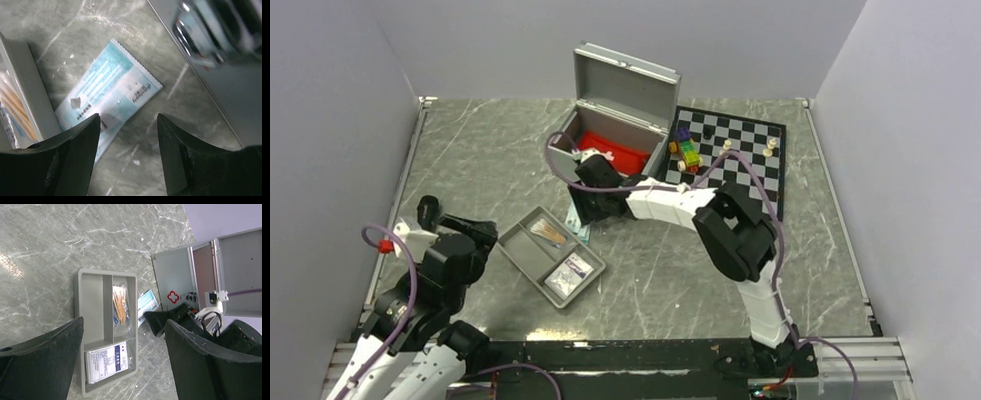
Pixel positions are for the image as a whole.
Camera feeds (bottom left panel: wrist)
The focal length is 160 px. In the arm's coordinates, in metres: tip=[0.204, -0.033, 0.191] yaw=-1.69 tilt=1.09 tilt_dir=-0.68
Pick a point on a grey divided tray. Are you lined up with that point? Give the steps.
Grey divided tray: pixel (93, 306)
Going straight down, the gripper lands at: (53, 310)
Offset right in the image ≈ 0.080 m
Offset up in the image ≈ 0.005 m
Image right, in the arm's axes = (cos(yaw), sin(yaw)) = (cos(-1.69), sin(-1.69)) = (-0.119, -0.993)
Image up, in the arm's axes = (-sin(yaw), cos(yaw)) = (0.993, -0.119)
Move = offset right × image right + offset up × image up = 0.080 × (-0.119, -0.993) + 0.005 × (0.993, -0.119) = (-0.005, -0.080) m
Target = tip + move = (0.204, -0.033) + (-0.005, -0.080) = (0.199, -0.113) m
Distance to move = √((-0.005)² + (-0.080)²) = 0.080 m
Lined up (within 0.02 m)? 0.080 ≥ 0.02, so no
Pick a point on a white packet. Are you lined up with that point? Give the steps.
White packet: pixel (107, 361)
Going straight down, the gripper lands at: (53, 310)
Offset right in the image ≈ 0.099 m
Offset up in the image ≈ -0.111 m
Image right, in the arm's axes = (cos(yaw), sin(yaw)) = (cos(-1.69), sin(-1.69)) = (-0.119, -0.993)
Image up, in the arm's axes = (-sin(yaw), cos(yaw)) = (0.993, -0.119)
Move = offset right × image right + offset up × image up = 0.099 × (-0.119, -0.993) + (-0.111) × (0.993, -0.119) = (-0.122, -0.085) m
Target = tip + move = (0.204, -0.033) + (-0.122, -0.085) = (0.082, -0.118) m
Distance to move = √((-0.122)² + (-0.085)²) = 0.149 m
Lined up (within 0.02 m)? 0.149 ≥ 0.02, so no
